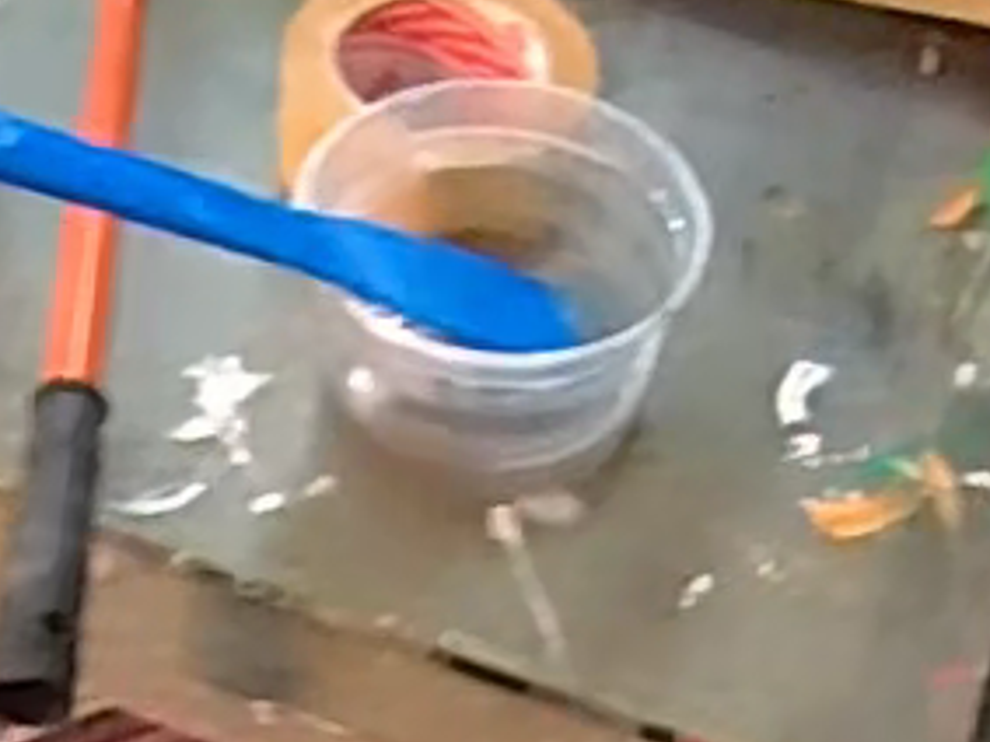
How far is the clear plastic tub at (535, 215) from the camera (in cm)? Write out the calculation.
Edges: (293, 201), (710, 201)
Real size: about 14.0 cm
Size in the image = 710 - 293 = 417 px
Focal length: about 2050 px
Depth = focal length * real size / size in the image = 2050 * 14.0 / 417 = 68.8 cm
